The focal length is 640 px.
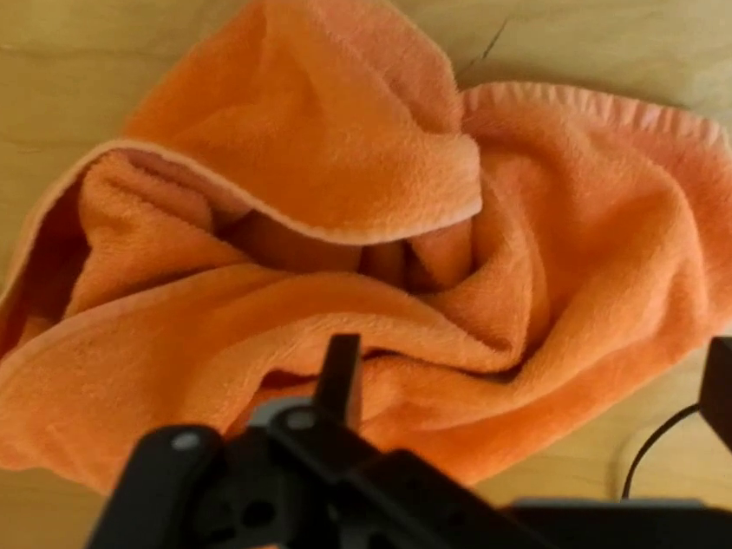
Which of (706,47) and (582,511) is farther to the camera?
(706,47)

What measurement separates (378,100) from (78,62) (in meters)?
0.17

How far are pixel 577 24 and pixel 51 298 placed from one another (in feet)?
0.89

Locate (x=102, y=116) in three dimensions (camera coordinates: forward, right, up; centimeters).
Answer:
(33.9, -13.4, 8.1)

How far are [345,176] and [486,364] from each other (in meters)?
0.10

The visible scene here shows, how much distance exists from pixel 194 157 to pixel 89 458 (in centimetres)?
12.8

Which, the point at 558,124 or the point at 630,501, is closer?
the point at 630,501

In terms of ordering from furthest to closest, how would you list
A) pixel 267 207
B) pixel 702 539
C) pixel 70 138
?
pixel 70 138 → pixel 267 207 → pixel 702 539

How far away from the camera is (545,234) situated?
0.977 ft

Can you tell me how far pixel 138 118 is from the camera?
0.957ft

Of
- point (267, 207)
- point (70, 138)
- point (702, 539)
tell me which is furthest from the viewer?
point (70, 138)

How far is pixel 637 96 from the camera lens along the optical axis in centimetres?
29.9

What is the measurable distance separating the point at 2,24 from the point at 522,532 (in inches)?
14.22

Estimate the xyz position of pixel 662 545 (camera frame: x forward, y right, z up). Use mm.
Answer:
(84, 41, -37)

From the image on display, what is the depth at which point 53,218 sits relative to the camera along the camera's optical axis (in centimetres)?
27.3

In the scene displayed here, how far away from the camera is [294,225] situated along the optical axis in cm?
24.1

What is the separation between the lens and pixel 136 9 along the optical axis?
322mm

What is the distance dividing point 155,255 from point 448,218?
12.0cm

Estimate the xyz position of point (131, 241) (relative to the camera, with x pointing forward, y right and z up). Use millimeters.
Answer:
(261, -93, 13)

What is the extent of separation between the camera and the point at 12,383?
252mm

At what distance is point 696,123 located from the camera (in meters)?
0.28

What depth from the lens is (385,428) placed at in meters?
0.29

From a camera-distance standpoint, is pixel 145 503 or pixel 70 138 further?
pixel 70 138
